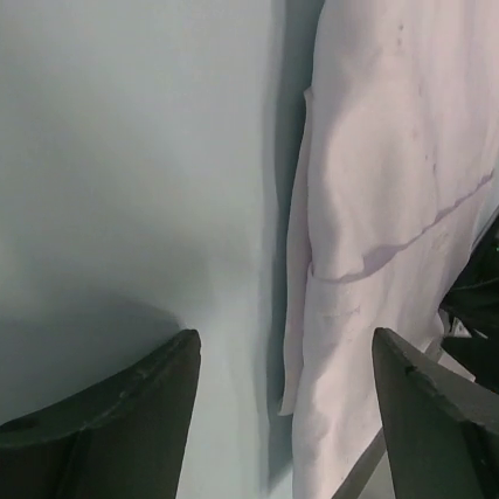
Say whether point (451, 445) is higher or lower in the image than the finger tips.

In the image, point (451, 445) appears lower than the finger tips.

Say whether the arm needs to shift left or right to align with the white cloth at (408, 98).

I'm going with right.

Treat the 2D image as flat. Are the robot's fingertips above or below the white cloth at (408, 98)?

The robot's fingertips appear below the white cloth at (408, 98) in the 2D image.

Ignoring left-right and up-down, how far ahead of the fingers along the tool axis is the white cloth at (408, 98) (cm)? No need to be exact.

7 cm.

